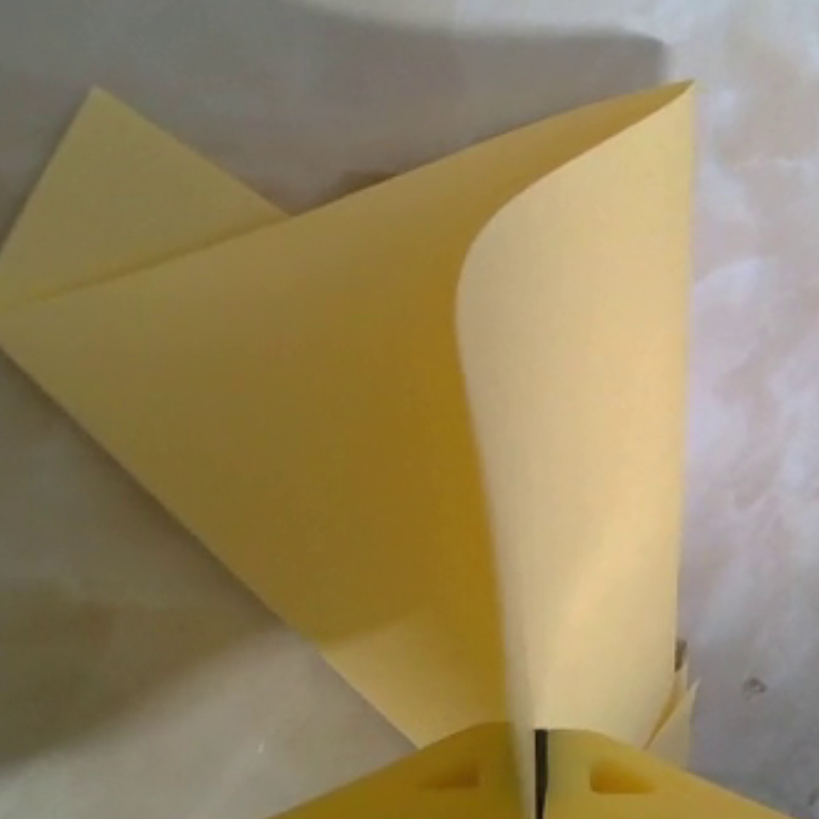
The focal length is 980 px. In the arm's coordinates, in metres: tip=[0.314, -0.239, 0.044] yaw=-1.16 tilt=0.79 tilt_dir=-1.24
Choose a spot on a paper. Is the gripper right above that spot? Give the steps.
Paper: at (404, 394)
Where the gripper would land: (396, 665)
Error right in the picture ≈ 0.001 m
Error up in the picture ≈ 0.035 m
Picture right, in the arm's axes = (cos(yaw), sin(yaw)) = (cos(-1.16), sin(-1.16)) = (0.399, -0.917)
Picture up, in the arm's axes = (-sin(yaw), cos(yaw)) = (0.917, 0.399)
Move = error right · picture right + error up · picture up = 0.001 · (0.399, -0.917) + 0.035 · (0.917, 0.399) = (0.032, 0.013) m
Target = tip + move = (0.314, -0.239) + (0.032, 0.013) = (0.346, -0.226) m
Length of the move = √(0.032² + 0.013²) = 0.035 m
Lined up (within 0.02 m)? 0.035 ≥ 0.02, so no
